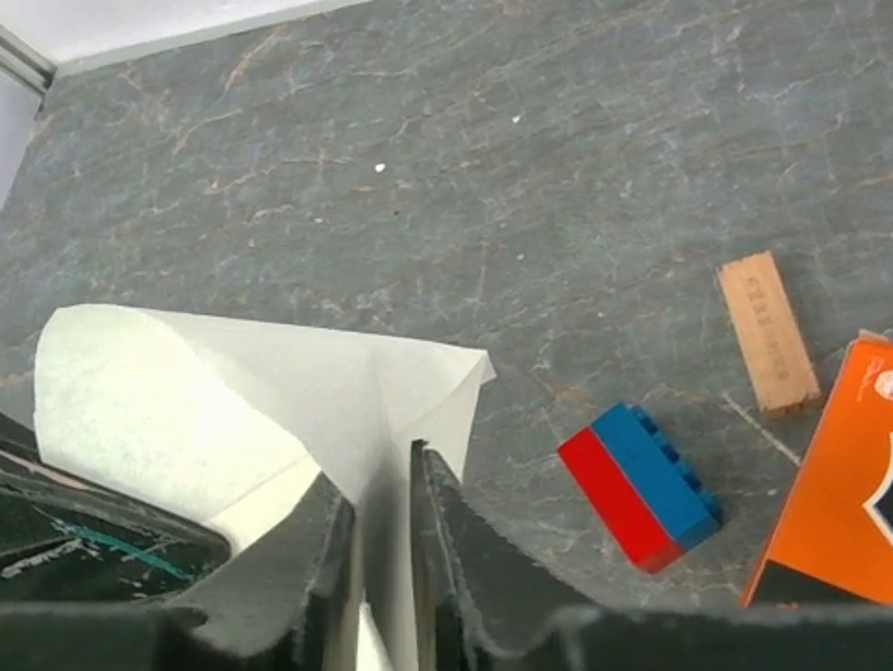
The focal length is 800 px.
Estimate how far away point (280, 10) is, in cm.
65.9
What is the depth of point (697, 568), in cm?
35.0
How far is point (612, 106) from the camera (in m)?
0.455
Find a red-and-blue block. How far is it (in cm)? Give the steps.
Pixel: (656, 510)
Edges: (595, 422), (686, 548)
Span in the image = sqrt((686 - 595)**2 + (548 - 422)**2) = 155 px
Physical span ~ 6.6 cm
Distance from the camera = focal length * physical span / span in the image = 800 * 6.6 / 155 = 34.1 cm
